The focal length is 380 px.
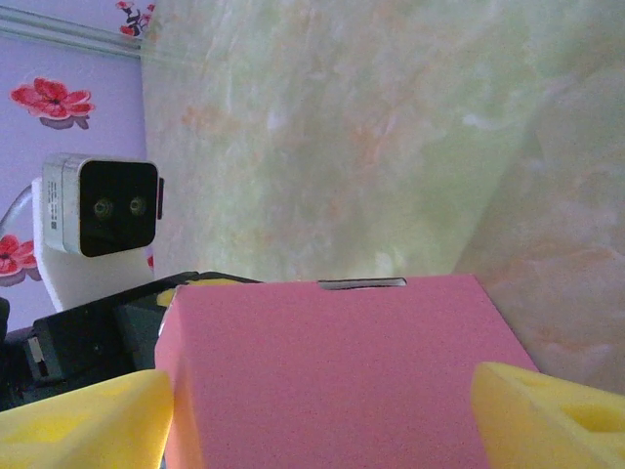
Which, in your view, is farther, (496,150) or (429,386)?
(496,150)

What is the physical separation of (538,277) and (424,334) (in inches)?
2.08

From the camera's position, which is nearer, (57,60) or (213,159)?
(213,159)

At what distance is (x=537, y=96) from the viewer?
144 mm

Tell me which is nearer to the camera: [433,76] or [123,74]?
[433,76]

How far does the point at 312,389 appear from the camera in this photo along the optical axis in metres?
0.106

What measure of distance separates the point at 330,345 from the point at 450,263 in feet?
0.282

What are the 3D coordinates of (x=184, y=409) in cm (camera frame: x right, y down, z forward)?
(-3.4, 4.5, 9.7)

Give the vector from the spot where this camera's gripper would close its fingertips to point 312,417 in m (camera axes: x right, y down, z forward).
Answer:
(-0.002, 0.011, 0.007)

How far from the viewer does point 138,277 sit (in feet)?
0.633

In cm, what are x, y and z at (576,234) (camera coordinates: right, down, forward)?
(9.4, 0.0, 13.5)

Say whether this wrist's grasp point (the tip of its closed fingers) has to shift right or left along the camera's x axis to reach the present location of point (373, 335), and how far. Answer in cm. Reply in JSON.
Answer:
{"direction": "right", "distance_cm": 1.8}

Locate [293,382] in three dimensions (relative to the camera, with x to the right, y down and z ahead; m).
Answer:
(-0.006, 0.041, 0.106)

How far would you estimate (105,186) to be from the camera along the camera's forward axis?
6.23 inches

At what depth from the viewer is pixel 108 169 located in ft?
0.520

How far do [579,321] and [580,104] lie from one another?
0.078m

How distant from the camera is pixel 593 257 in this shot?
131 mm

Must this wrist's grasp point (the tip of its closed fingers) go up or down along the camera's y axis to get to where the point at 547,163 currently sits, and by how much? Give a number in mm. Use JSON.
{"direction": "up", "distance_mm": 63}

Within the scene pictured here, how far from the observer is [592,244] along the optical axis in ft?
0.431

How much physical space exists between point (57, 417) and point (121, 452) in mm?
14

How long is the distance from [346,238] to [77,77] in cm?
68.4

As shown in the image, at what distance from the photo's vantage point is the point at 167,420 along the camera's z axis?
0.092 m

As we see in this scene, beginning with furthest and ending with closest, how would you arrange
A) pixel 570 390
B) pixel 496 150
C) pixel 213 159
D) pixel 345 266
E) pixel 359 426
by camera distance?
pixel 213 159 > pixel 345 266 > pixel 496 150 > pixel 359 426 > pixel 570 390

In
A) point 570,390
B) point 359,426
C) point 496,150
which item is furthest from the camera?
point 496,150

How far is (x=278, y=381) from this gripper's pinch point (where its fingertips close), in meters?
0.018

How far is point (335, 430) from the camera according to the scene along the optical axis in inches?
3.87

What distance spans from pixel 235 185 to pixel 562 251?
297 millimetres
